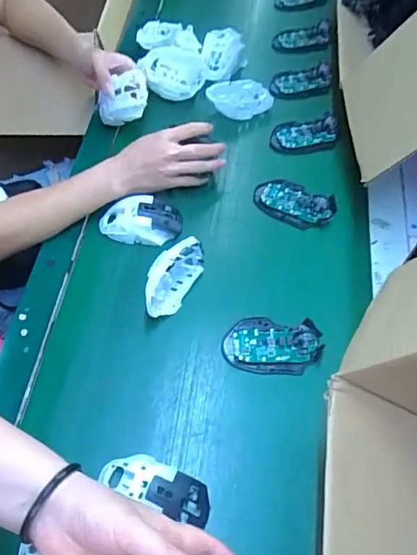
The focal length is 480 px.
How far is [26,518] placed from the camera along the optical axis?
29.6 centimetres

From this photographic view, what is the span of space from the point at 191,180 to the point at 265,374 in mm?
308

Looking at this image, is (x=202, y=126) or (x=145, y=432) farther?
(x=202, y=126)

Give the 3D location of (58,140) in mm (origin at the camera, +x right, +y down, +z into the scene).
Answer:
(-299, -269, 948)

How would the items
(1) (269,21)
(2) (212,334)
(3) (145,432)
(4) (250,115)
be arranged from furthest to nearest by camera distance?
(1) (269,21)
(4) (250,115)
(2) (212,334)
(3) (145,432)

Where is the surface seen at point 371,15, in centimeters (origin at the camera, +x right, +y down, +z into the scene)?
(25.6, -41.6, 83.4)

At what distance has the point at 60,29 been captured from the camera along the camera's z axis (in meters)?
0.842

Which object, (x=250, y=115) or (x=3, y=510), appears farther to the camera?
(x=250, y=115)

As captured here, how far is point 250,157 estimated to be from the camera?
2.564ft

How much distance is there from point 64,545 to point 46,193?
492 millimetres

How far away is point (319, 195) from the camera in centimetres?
70.8

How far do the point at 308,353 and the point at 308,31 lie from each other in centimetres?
67.0

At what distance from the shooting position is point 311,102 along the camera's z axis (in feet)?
2.825

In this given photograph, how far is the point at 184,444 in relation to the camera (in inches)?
20.23

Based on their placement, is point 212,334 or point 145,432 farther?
point 212,334

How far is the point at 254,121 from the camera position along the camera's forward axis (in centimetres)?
83.6

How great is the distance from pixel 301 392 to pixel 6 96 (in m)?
0.783

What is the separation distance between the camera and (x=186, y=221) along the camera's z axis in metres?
0.691

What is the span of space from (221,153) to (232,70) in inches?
10.75

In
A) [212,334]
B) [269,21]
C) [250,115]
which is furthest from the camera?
[269,21]

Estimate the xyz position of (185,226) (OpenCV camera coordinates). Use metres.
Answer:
(-0.035, -0.072, 0.690)

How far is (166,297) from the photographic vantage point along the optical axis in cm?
60.4

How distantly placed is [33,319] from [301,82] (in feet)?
2.044
